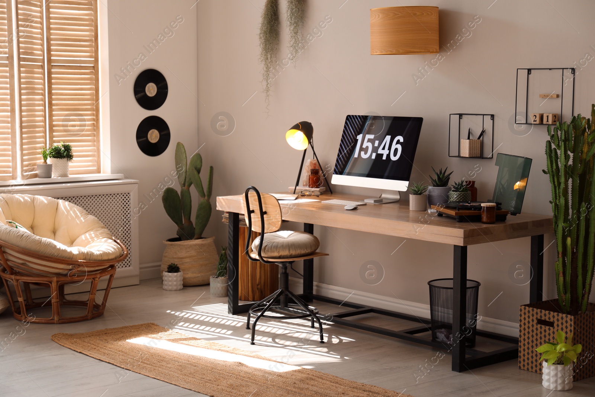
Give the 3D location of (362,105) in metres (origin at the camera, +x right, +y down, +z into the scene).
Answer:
(0.43, -0.62, 4.52)

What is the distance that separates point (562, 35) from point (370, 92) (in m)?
1.31

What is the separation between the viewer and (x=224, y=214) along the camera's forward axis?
4.87m

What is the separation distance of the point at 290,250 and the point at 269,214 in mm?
241

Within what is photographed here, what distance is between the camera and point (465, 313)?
3.52 meters

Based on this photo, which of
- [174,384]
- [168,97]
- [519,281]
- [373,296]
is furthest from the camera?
[168,97]

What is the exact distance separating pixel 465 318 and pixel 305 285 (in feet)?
5.65

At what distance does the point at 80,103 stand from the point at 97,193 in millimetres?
749

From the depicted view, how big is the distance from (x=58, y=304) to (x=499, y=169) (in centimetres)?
276

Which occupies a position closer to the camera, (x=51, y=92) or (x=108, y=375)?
(x=108, y=375)

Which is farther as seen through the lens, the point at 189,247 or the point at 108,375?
the point at 189,247

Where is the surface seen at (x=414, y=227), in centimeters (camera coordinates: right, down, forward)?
(59, 14, 339)

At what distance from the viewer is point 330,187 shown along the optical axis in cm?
474

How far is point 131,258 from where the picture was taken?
17.4 ft

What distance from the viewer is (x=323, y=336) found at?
4.00 metres

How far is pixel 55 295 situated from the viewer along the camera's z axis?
4152 millimetres

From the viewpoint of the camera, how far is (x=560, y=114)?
355 centimetres

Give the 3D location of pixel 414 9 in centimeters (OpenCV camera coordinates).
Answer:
(67, -108, 388)

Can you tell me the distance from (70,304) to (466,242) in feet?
9.13

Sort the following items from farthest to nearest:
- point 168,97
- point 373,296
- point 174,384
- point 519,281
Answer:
point 168,97 > point 373,296 > point 519,281 > point 174,384

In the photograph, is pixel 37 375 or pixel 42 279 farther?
pixel 42 279

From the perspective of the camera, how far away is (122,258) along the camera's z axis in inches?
174

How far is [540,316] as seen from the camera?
3334mm
